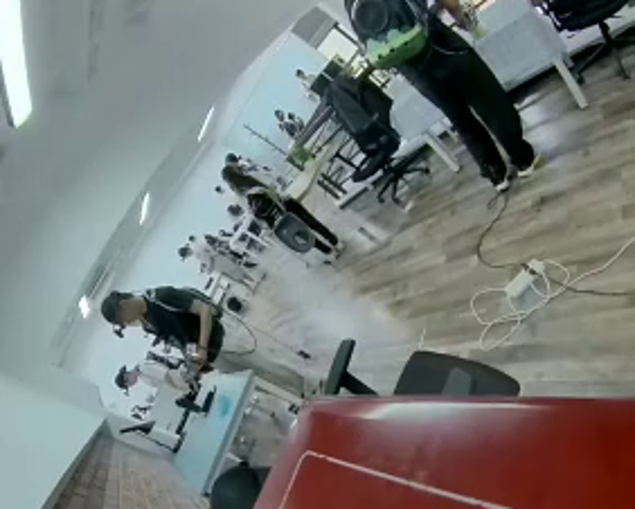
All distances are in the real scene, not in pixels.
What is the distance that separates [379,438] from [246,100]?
15.650 ft

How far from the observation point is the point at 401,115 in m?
3.188

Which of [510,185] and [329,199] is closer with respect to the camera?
[510,185]

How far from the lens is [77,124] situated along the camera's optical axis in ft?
9.168

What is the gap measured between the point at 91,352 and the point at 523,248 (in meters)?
4.162

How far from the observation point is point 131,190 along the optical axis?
124.76 inches

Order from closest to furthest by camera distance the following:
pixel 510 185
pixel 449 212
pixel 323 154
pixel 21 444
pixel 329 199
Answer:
pixel 21 444 < pixel 510 185 < pixel 449 212 < pixel 323 154 < pixel 329 199

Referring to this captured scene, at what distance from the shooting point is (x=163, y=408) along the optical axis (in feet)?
9.088

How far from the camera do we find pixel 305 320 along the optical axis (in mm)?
3581

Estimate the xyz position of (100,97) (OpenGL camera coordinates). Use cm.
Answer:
(-192.6, 155.9, -289.7)

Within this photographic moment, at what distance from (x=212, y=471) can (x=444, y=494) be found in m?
2.099

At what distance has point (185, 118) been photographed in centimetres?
341.1

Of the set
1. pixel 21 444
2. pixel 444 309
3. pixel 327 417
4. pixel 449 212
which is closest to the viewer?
pixel 327 417

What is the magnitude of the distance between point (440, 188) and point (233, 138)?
258.9 cm

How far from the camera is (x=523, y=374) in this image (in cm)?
148.4

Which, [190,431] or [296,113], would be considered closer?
[190,431]

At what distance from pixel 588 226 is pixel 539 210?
41.3 cm

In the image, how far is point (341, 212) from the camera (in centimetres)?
492.9

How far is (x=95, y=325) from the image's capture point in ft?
11.137

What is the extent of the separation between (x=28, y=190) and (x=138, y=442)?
2432 mm

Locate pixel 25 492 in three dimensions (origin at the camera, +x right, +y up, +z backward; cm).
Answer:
(-53.1, -37.2, -38.1)

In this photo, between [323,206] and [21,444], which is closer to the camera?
[21,444]

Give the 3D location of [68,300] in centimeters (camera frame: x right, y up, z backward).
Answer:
(-232.1, -28.6, -277.3)
